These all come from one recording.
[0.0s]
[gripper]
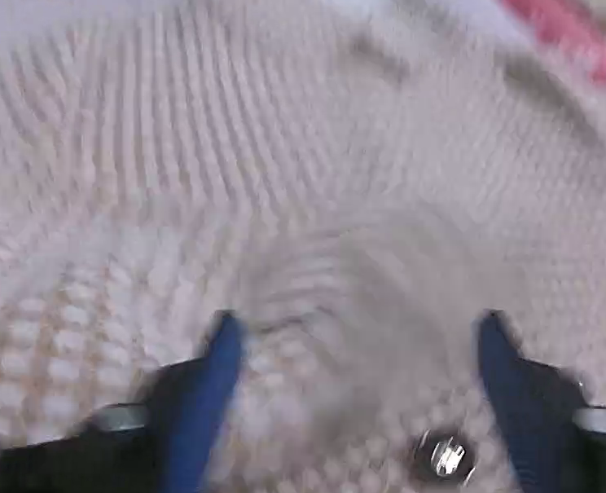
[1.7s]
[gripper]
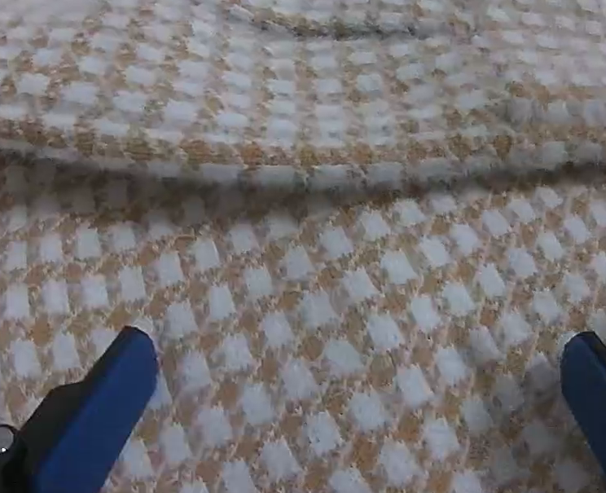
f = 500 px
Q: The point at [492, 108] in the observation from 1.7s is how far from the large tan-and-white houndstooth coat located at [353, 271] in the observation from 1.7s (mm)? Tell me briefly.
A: roughly 63 mm
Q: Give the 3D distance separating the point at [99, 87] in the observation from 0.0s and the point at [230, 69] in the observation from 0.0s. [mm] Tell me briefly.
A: Roughly 77 mm in a straight line.
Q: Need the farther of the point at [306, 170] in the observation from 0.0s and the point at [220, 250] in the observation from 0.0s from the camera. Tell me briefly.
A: The point at [306, 170] in the observation from 0.0s is the farther one.
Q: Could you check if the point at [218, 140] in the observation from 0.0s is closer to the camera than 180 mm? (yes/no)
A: No.
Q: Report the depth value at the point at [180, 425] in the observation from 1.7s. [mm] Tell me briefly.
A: Somewhere near 105 mm.
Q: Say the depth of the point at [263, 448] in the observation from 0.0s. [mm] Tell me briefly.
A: 179 mm.
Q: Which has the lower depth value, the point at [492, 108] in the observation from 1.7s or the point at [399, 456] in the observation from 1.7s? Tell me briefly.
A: The point at [399, 456] in the observation from 1.7s, I think.
